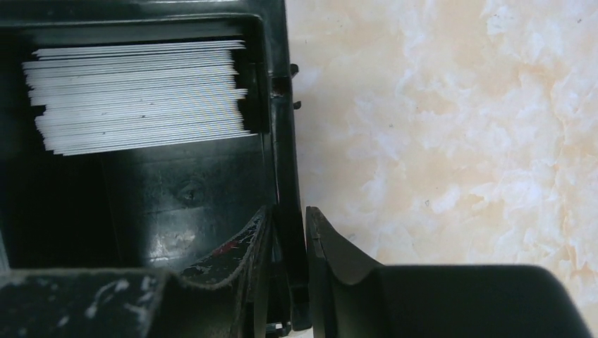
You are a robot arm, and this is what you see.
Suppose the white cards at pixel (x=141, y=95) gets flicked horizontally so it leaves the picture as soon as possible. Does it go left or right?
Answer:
Left
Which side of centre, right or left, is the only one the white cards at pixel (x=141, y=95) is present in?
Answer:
Left
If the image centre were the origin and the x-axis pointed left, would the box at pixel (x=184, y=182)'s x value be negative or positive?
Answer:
Positive
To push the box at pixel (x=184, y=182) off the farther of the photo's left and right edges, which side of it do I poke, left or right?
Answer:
Left
